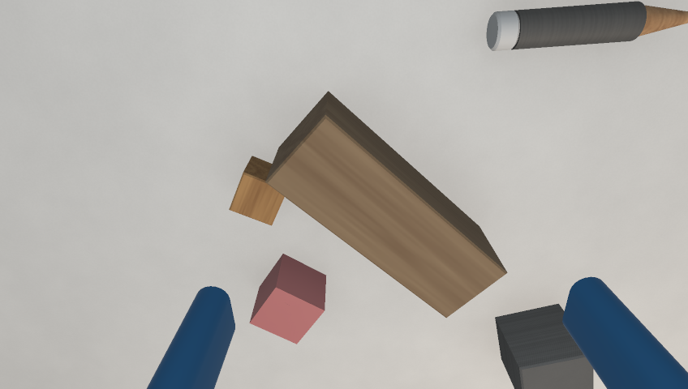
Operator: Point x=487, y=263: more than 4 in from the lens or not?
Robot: Yep
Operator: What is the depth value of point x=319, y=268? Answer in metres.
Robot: Estimated at 0.231 m.
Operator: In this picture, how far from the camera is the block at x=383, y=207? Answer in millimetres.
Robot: Maybe 164 mm.
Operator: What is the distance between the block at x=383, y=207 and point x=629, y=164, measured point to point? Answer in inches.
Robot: Straight line: 5.4 in.
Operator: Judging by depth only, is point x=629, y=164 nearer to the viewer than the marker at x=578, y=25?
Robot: Nope
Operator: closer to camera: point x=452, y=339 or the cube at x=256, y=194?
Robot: That would be the cube at x=256, y=194.
